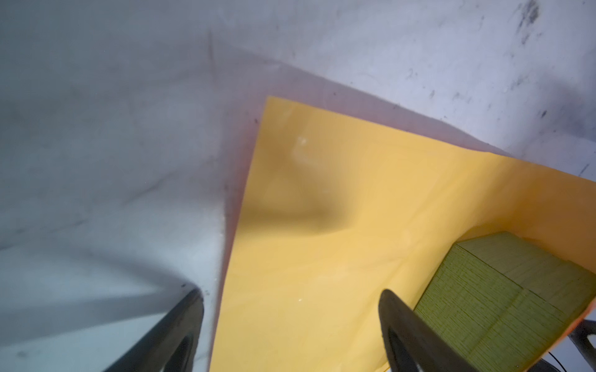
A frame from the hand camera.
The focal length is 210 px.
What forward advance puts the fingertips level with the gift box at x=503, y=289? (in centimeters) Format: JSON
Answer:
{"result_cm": 5.0}
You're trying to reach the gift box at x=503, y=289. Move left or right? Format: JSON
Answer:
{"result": "right"}
